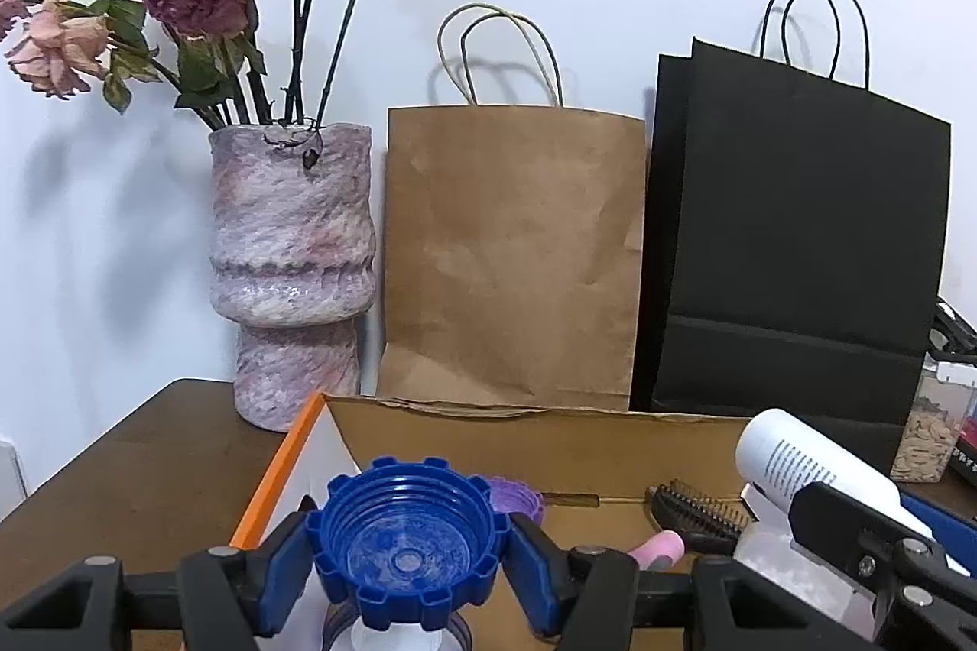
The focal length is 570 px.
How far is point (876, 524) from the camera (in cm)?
10.1
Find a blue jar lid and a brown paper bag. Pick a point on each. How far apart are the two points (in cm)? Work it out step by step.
Blue jar lid: pixel (406, 539), depth ~ 14.8 cm
Brown paper bag: pixel (512, 242), depth ~ 41.8 cm
Gap across the image ~ 16.8 cm
Depth gap = 41.8 - 14.8 = 27.0 cm
Straight-line distance = sqrt(gap across the image**2 + depth gap**2) = sqrt(16.8**2 + 27.0**2) = 31.8 cm
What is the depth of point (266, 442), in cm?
44.2
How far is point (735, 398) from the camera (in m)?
0.381
